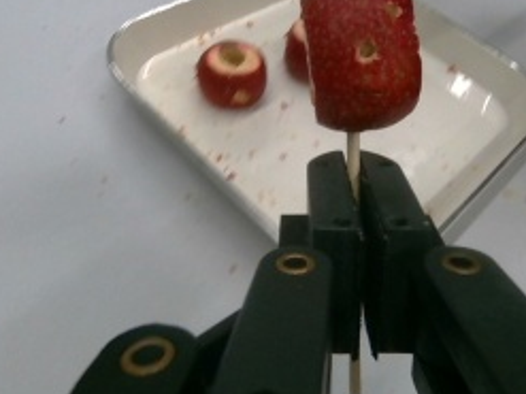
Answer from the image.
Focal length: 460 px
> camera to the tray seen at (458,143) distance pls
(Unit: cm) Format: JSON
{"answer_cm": 20.3}
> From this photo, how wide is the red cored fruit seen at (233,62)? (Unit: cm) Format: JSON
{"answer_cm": 2.7}
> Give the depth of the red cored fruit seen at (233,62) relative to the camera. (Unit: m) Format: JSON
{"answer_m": 0.189}
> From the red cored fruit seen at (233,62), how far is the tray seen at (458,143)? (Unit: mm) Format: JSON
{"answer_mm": 103}
